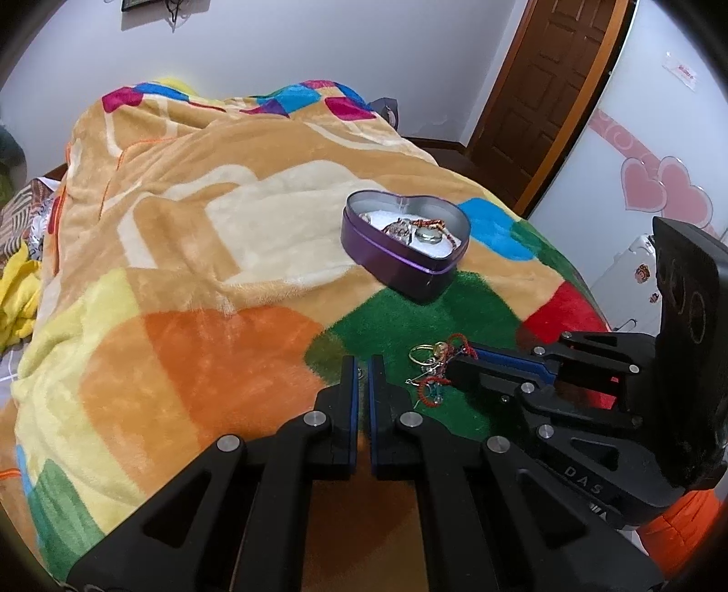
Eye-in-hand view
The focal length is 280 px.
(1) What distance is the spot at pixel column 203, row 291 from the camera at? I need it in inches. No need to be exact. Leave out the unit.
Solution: 6
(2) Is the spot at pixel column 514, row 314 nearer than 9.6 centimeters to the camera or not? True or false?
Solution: false
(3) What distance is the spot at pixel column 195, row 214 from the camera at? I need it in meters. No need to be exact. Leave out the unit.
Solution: 0.19
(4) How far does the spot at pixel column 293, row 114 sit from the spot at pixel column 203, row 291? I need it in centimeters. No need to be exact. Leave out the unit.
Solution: 62
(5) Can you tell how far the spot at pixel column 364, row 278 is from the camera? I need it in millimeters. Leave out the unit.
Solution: 192
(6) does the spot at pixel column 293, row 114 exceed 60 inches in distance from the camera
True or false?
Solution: false
